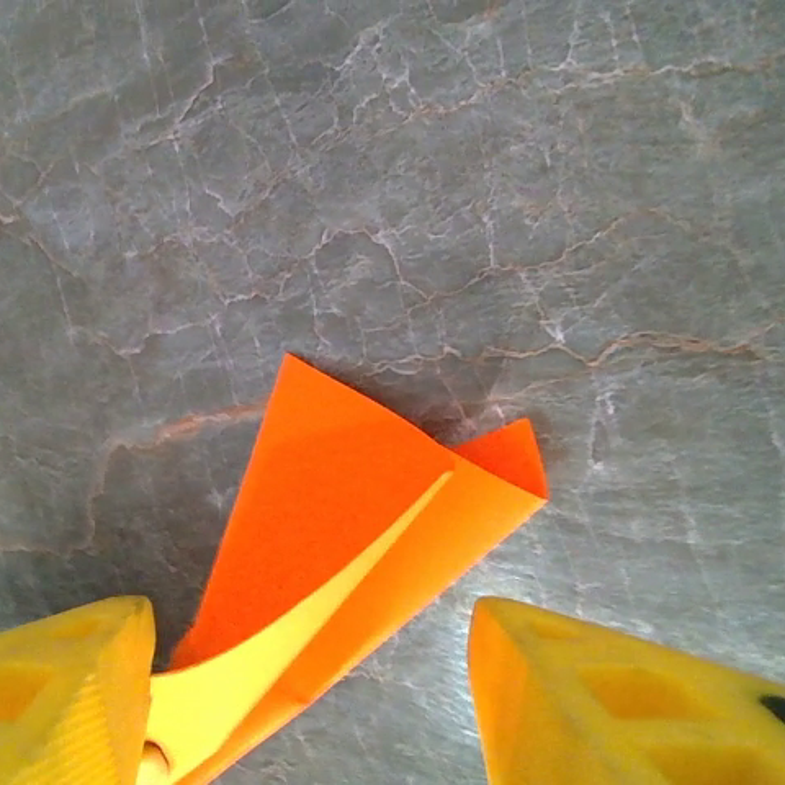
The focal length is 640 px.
forward reach from fingertips to the paper at pixel (x=345, y=507) (millimeters): 73
hand lateral shift for the paper at pixel (x=345, y=507) (millimeters): right by 9
